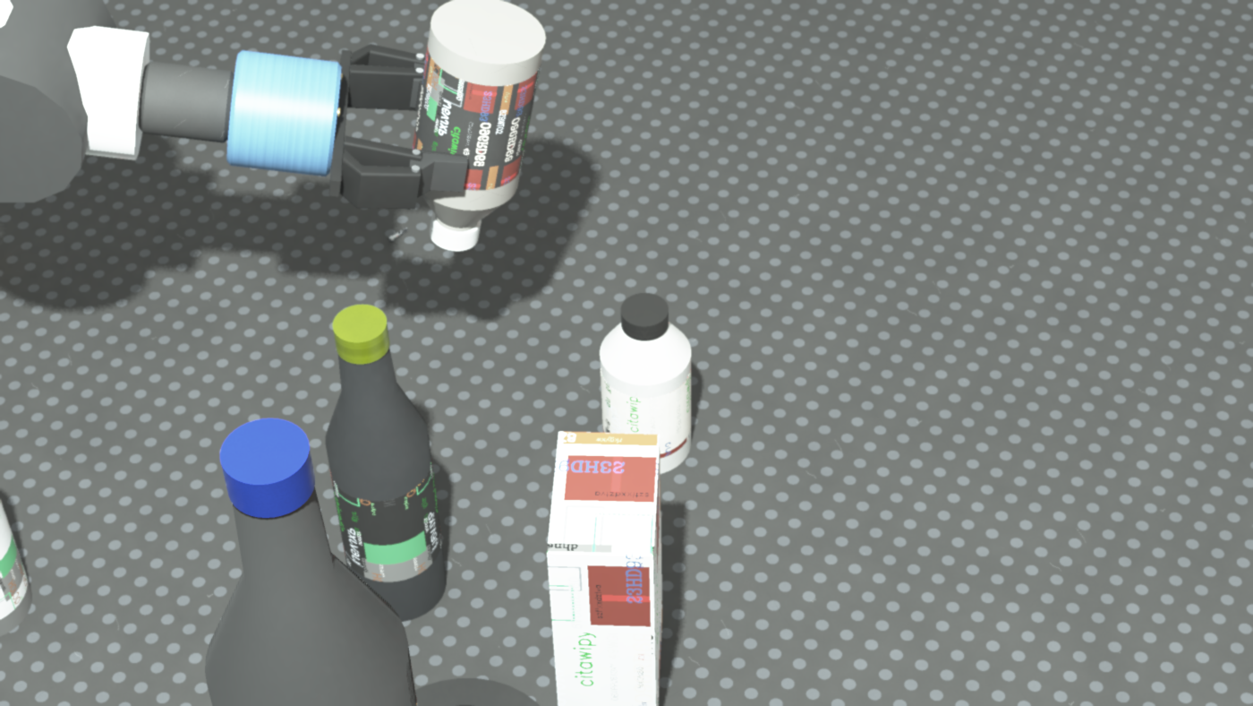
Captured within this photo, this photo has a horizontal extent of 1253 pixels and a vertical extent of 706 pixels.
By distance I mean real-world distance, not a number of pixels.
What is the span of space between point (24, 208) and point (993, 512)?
74.9 cm

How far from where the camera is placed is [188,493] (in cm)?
144.8

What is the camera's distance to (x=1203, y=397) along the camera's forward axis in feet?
4.885

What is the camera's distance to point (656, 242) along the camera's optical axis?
1.607 m

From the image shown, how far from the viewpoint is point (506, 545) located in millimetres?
1412

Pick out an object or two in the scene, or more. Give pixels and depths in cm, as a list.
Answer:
- bottle [477,107]: 124.9 cm

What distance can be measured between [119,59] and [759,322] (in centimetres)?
50.7

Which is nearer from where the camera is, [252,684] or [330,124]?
[252,684]

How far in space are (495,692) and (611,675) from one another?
69mm

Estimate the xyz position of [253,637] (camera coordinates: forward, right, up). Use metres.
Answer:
(0.791, -0.133, -0.101)

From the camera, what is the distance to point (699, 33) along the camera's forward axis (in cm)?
177.7

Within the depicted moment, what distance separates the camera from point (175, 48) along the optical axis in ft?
5.832

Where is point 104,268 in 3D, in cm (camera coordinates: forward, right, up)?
(160.0, -37.7, 6.1)

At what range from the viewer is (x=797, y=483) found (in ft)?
4.734

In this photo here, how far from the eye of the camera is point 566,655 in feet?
4.105

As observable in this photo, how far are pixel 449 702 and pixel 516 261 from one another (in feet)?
1.385

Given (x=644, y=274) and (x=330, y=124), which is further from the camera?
(x=644, y=274)
